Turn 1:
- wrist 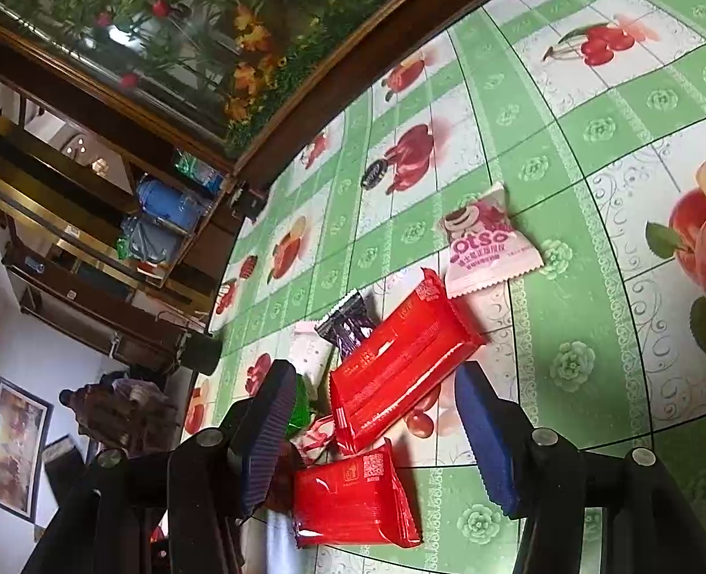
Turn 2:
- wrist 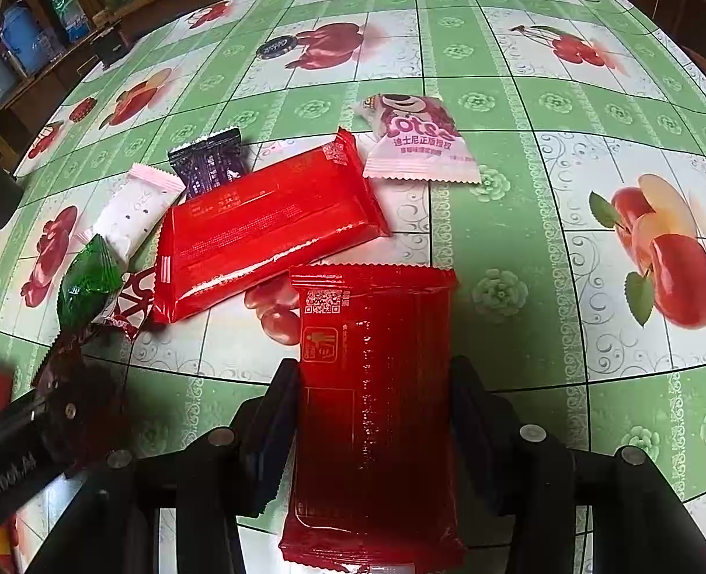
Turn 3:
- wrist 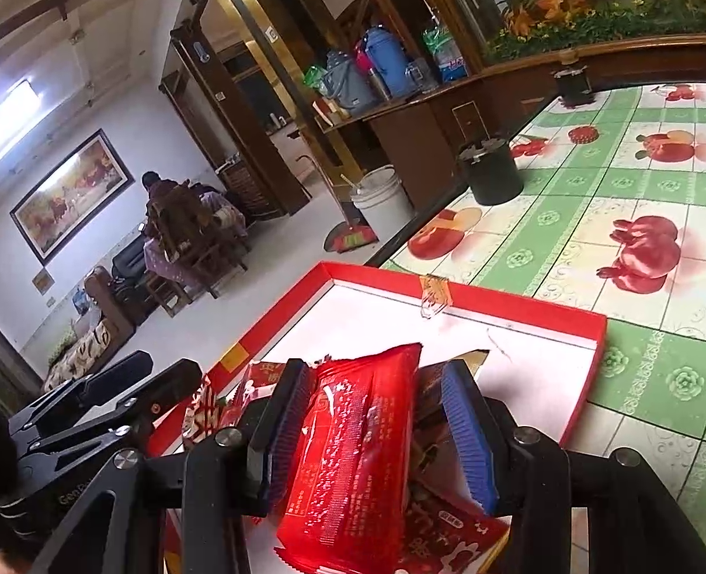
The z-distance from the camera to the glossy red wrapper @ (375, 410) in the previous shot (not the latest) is 10.5 cm.
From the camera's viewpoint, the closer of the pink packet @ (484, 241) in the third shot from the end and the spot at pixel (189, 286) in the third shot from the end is the pink packet @ (484, 241) in the third shot from the end.
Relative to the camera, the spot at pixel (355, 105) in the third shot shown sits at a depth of 165.2 cm.
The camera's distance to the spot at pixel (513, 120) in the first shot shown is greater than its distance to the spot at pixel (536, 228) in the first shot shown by 4.7 cm.
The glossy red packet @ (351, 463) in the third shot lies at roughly 11.7 cm from the camera.
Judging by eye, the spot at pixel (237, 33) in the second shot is 30.0 cm from the camera.
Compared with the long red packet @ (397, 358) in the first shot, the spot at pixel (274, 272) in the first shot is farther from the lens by 26.0 cm.
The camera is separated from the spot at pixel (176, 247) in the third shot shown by 281.8 cm.
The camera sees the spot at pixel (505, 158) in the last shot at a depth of 32.2 cm.
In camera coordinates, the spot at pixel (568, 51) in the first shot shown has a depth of 20.2 cm.
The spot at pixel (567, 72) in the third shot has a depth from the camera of 41.8 cm.
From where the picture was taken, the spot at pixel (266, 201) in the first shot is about 65.0 cm away.
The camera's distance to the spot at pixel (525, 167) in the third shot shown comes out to 37.4 cm.
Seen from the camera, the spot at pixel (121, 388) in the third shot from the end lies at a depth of 293.7 cm.
